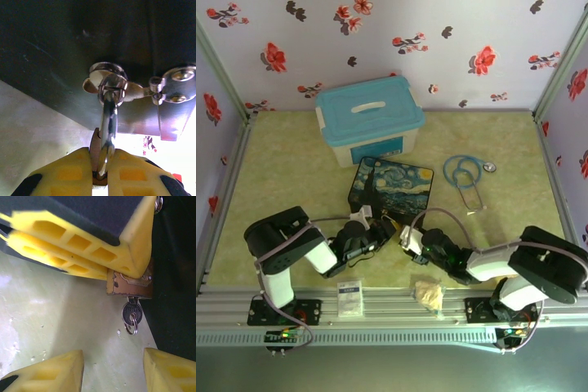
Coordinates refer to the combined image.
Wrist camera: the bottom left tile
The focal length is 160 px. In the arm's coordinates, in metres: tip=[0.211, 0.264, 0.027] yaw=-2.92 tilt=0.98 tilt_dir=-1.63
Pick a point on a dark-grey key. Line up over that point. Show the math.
Dark-grey key: pixel (132, 313)
Spot straight below the gripper: (104, 359)
Error right in the image ≈ 0.012 m
Error up in the image ≈ 0.026 m
Image right, in the arm's axes = (cos(yaw), sin(yaw)) = (cos(-2.92), sin(-2.92)) = (-0.976, -0.220)
Image up, in the arm's axes = (-sin(yaw), cos(yaw)) = (0.220, -0.976)
Move = error right × image right + error up × image up = 0.012 × (-0.976, -0.220) + 0.026 × (0.220, -0.976) = (-0.006, -0.028) m
New position = tip + move = (0.211, 0.264) + (-0.006, -0.028) = (0.205, 0.236) m
Distance to move = √((-0.006)² + (-0.028)²) = 0.029 m
Lined up to begin with (within 0.02 m)? 0.029 ≥ 0.02, so no
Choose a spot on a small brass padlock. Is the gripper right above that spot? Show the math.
Small brass padlock: pixel (130, 285)
Spot straight below the gripper: (104, 359)
Error right in the image ≈ 0.000 m
Error up in the image ≈ 0.033 m
Image right, in the arm's axes = (cos(yaw), sin(yaw)) = (cos(-2.92), sin(-2.92)) = (-0.976, -0.220)
Image up, in the arm's axes = (-sin(yaw), cos(yaw)) = (0.220, -0.976)
Move = error right × image right + error up × image up = 0.000 × (-0.976, -0.220) + 0.033 × (0.220, -0.976) = (0.007, -0.032) m
New position = tip + move = (0.211, 0.264) + (0.007, -0.032) = (0.218, 0.232) m
Distance to move = √(0.007² + (-0.032)²) = 0.033 m
Lined up (within 0.02 m)? 0.033 ≥ 0.02, so no
